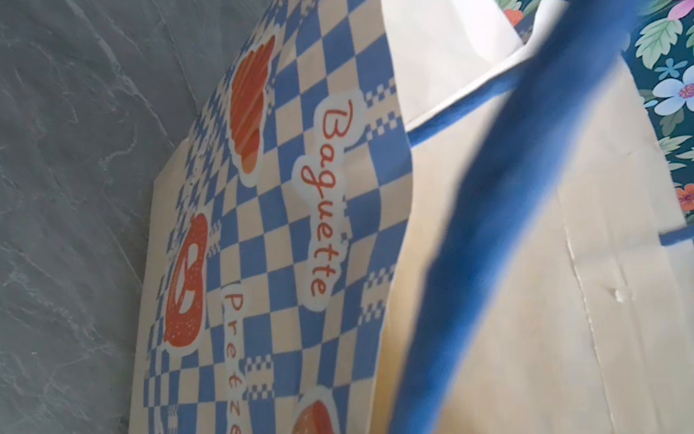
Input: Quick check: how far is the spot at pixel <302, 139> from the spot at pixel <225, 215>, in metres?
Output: ~0.048 metres
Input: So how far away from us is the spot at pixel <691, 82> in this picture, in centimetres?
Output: ~58.2 centimetres
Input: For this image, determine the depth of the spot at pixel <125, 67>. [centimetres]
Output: ~37.6 centimetres
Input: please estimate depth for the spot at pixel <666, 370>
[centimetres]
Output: ~19.6 centimetres
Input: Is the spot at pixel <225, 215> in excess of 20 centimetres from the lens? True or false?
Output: false
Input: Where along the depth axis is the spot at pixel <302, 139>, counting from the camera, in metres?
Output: ~0.124 metres
